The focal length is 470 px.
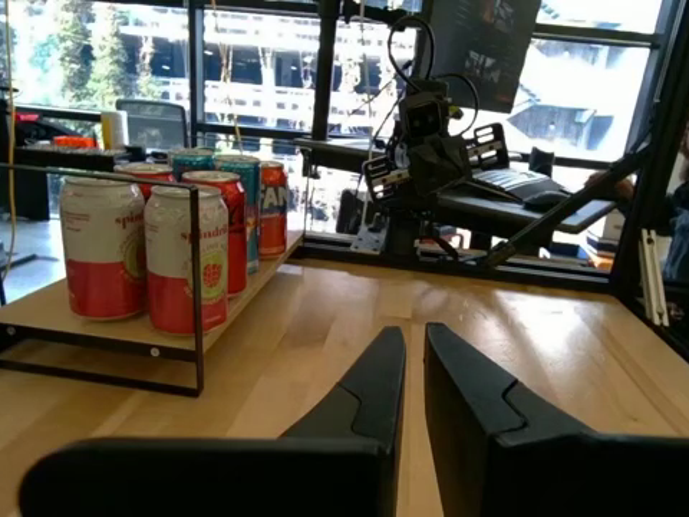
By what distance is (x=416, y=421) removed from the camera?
0.39m

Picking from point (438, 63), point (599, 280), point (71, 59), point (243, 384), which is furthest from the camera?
point (71, 59)

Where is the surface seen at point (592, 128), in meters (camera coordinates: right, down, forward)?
(1.816, -0.952, 3.334)

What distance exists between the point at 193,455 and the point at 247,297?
18.34 inches

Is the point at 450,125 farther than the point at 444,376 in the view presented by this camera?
Yes

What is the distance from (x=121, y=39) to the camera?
3144 millimetres

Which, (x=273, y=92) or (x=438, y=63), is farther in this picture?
(x=273, y=92)

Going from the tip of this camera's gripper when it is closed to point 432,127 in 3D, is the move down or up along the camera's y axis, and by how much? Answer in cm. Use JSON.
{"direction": "up", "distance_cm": 18.6}

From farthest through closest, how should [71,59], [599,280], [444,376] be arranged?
[71,59], [599,280], [444,376]

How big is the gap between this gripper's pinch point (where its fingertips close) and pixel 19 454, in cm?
33.6

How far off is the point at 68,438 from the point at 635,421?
0.47 meters

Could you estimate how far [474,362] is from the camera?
8.2 centimetres

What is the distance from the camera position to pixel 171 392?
0.40 meters

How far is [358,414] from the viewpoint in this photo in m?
0.06

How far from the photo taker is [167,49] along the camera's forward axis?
3.18 m

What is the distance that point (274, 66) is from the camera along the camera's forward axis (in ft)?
10.62

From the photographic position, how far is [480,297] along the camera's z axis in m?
0.67

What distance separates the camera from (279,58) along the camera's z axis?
3219 mm

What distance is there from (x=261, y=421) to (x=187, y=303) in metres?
0.11

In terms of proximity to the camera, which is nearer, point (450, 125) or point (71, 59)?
point (450, 125)

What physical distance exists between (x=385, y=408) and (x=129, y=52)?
3.70 meters

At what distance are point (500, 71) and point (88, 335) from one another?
3.831 ft

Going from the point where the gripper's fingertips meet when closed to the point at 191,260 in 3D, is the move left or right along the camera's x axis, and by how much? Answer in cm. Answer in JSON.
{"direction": "left", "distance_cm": 13.1}

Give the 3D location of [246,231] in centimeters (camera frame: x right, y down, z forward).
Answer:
(-9.9, -2.7, 47.6)

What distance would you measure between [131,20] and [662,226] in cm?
344.1

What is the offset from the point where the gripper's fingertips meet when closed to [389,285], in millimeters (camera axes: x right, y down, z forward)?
(53, 19, 573)

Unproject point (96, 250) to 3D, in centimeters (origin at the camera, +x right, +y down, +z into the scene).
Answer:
(-20.2, -0.6, 38.4)
